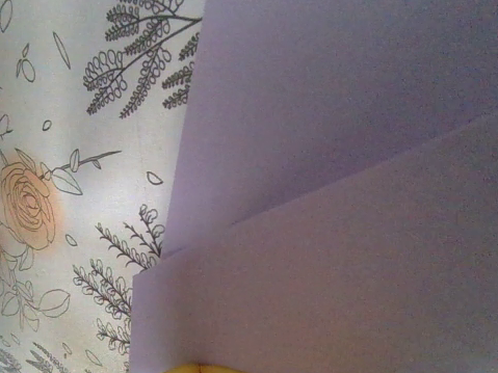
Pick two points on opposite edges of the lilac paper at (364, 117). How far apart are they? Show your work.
True size ≈ 4.4 cm
Edges: (186, 117), (477, 117)
Size in the image = 477 - 186 = 291 px
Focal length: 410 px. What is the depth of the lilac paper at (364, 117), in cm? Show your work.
Depth = focal length * true size / size in the image = 410 * 4.4 / 291 = 6.2 cm
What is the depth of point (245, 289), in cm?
7.8
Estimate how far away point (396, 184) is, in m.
0.06
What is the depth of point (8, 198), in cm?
12.2
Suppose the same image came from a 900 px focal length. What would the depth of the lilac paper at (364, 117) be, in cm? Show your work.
Depth = focal length * true size / size in the image = 900 * 4.4 / 291 = 13.6 cm
